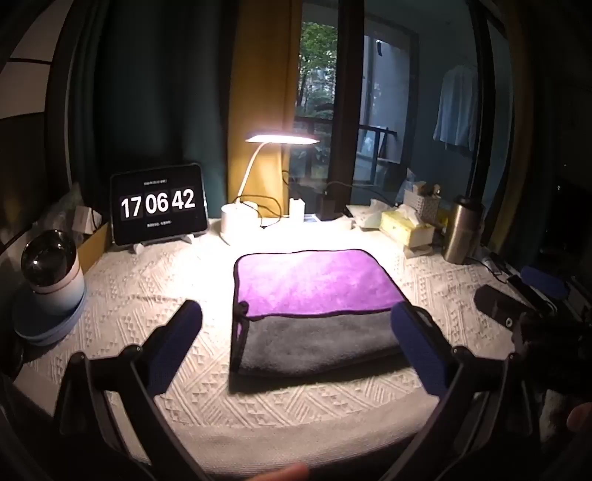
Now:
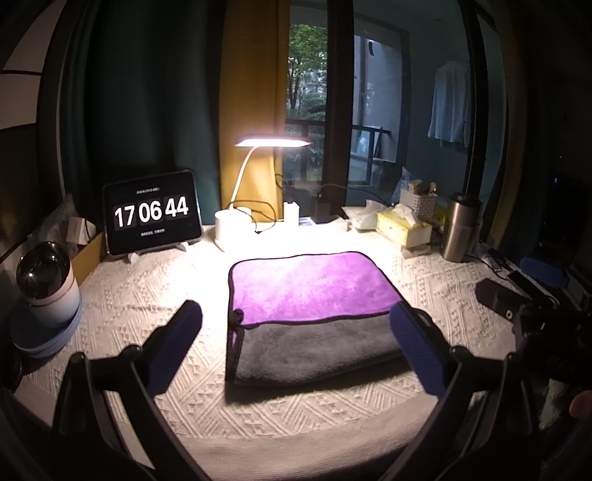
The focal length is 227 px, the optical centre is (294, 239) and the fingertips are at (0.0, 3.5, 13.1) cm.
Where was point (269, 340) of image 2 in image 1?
[274, 332]
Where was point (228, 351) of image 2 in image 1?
[232, 342]
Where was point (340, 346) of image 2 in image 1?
[342, 340]
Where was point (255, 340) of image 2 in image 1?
[260, 331]
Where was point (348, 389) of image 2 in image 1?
[349, 382]
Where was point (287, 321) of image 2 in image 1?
[291, 314]
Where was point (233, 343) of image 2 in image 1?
[238, 335]
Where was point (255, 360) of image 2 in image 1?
[260, 351]
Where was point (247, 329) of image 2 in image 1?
[252, 321]
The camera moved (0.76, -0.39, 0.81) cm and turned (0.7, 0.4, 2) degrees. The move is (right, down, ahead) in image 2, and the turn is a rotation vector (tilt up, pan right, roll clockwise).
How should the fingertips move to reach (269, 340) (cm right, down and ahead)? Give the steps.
Same point in image 1: (274, 332)
Lens distortion: small
With the camera's turn undone = (274, 332) rotated by (-0.7, -0.4, -2) degrees = (276, 336)
Parallax in x = 276 − 269 = 7 px, too small to triangulate
Depth by eye ≈ 27.2 cm
Right of the camera ≈ -3.2 cm
Down from the camera ≈ 13.1 cm
Offset = (right, down, depth) − fingertips = (-3.2, 13.1, 27.2) − (0.0, 3.5, 13.1) = (-3.2, 9.6, 14.1) cm
Between the fingers? no
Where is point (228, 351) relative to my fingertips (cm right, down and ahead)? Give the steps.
Same point in image 1: (232, 342)
Lens distortion: too large to triangulate
Depth by eye ≈ 24.9 cm
Right of the camera ≈ -8.2 cm
Down from the camera ≈ 14.0 cm
Offset = (right, down, depth) − fingertips = (-8.2, 14.0, 24.9) − (0.0, 3.5, 13.1) = (-8.2, 10.5, 11.8) cm
Between the fingers? no
